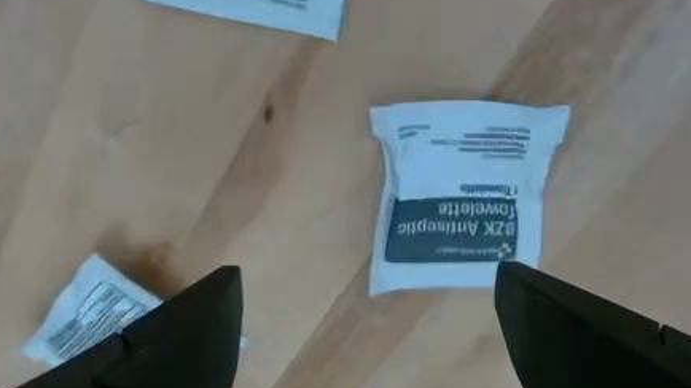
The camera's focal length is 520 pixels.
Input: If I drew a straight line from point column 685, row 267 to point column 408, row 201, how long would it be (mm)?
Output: Around 85 mm.
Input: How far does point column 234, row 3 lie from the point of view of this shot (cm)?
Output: Somewhere near 11.4 cm.
